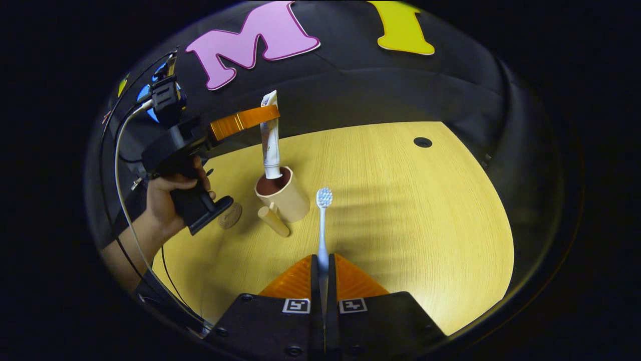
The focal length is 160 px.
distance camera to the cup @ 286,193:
28.3 cm.
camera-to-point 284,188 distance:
27.5 cm.
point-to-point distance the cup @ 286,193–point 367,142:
32.9 cm.
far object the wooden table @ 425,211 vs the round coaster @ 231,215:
The round coaster.
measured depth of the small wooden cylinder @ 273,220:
26.1 cm.
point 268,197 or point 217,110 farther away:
Point 217,110.
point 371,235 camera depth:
27.4 cm.
